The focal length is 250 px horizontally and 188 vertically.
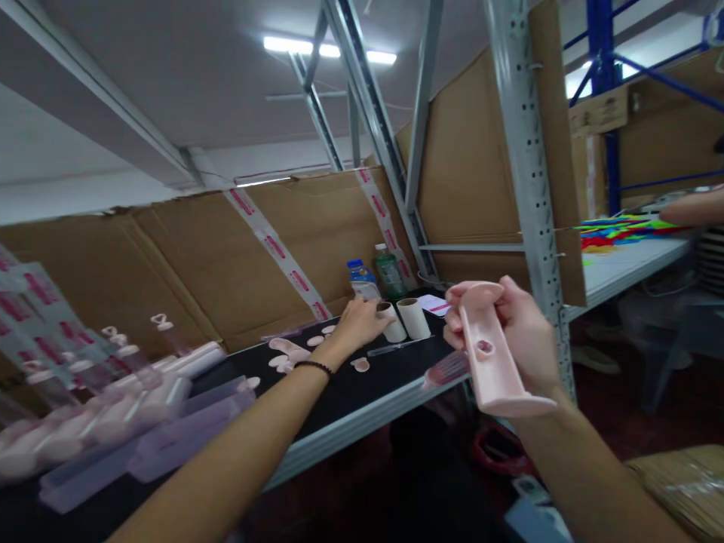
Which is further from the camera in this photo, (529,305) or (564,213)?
(564,213)

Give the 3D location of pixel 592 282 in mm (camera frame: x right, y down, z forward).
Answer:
(518, 35, 528)

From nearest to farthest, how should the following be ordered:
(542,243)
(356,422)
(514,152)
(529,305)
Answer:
(529,305)
(356,422)
(514,152)
(542,243)

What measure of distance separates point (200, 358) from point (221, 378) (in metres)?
0.091

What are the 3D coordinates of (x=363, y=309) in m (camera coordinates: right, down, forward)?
(0.002, 0.082, 0.398)

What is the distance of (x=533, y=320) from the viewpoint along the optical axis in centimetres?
18.2

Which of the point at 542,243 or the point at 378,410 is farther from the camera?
the point at 542,243

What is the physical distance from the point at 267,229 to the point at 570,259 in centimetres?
66.1

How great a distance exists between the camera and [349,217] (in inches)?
28.15

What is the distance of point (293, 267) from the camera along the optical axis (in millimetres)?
680

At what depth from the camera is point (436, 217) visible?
2.276ft

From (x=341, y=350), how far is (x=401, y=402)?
136 mm

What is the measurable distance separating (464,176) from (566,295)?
15.30 inches

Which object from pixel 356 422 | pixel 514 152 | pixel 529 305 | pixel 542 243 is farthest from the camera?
pixel 542 243

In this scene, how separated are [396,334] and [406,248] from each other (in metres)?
0.417

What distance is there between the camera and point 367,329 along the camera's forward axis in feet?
1.215

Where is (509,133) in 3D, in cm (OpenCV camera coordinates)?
(22.6, -28.1, 37.3)

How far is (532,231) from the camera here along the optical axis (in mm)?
407

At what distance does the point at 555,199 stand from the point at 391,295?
1.540 feet

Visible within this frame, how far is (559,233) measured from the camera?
0.422 m

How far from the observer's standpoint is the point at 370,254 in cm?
74.4

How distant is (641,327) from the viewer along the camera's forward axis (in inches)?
33.96

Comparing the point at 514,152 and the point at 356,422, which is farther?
the point at 514,152
